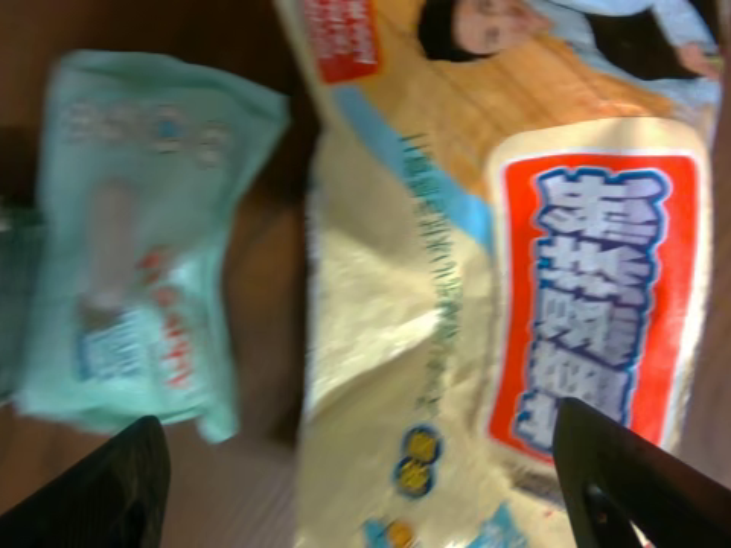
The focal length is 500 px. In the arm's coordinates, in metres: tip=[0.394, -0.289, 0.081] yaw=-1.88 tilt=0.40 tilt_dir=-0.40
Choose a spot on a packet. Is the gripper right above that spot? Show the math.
Packet: pixel (510, 210)
Where the gripper would land: (340, 369)
Error right in the picture: about 0.043 m
Error up in the picture: about 0.050 m
Picture right, in the arm's axes = (cos(yaw), sin(yaw)) = (cos(-1.88), sin(-1.88)) = (-0.304, -0.953)
Picture up, in the arm's axes = (-sin(yaw), cos(yaw)) = (0.953, -0.304)
Move = error right * picture right + error up * picture up = 0.043 * (-0.304, -0.953) + 0.050 * (0.953, -0.304) = (0.035, -0.056) m
New position = tip + move = (0.394, -0.289) + (0.035, -0.056) = (0.429, -0.345) m
Length of the move = sqrt(0.035^2 + (-0.056)^2) = 0.066 m
Lined up (within 0.02 m)? 0.066 >= 0.02, so no
